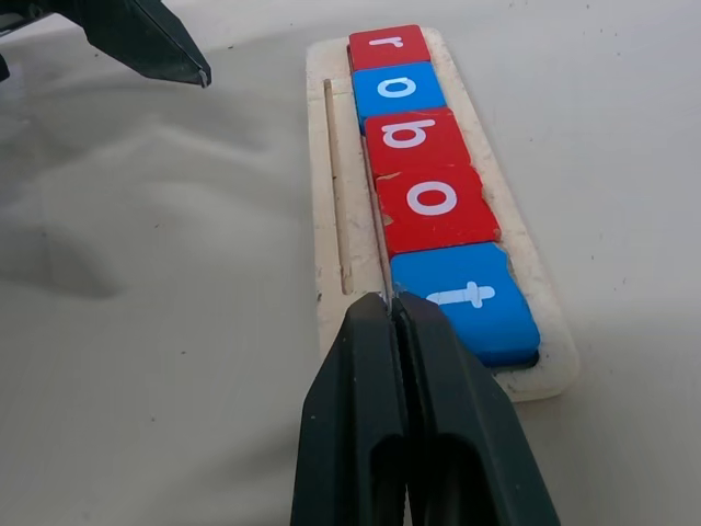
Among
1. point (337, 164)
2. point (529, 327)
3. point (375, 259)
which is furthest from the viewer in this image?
point (337, 164)

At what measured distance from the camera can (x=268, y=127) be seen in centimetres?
16.7

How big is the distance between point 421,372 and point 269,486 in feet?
0.155

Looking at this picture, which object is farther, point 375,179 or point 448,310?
point 375,179

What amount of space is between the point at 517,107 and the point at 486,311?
0.094 metres

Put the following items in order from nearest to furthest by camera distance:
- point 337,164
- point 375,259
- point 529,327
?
point 529,327
point 375,259
point 337,164

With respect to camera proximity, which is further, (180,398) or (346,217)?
(346,217)

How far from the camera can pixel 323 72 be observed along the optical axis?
0.178 metres

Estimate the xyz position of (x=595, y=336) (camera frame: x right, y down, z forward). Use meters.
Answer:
(0.059, 0.017, 0.101)

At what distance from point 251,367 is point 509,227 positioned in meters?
0.078

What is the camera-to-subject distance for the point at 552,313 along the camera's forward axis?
3.97 inches

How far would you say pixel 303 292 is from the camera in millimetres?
120

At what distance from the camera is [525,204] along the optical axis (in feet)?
0.419

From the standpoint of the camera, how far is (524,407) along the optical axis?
0.306ft

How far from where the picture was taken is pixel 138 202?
0.493ft

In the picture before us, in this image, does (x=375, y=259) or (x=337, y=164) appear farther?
(x=337, y=164)

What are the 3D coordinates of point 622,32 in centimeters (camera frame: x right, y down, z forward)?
(11.5, -9.5, 17.7)

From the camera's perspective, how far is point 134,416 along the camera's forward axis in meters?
0.104

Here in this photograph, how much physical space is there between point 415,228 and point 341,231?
0.074 ft

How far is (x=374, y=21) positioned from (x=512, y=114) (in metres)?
0.095

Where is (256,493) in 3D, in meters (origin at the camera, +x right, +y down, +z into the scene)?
(-0.019, 0.049, 0.090)

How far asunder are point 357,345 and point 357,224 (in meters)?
0.058

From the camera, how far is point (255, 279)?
0.124 meters
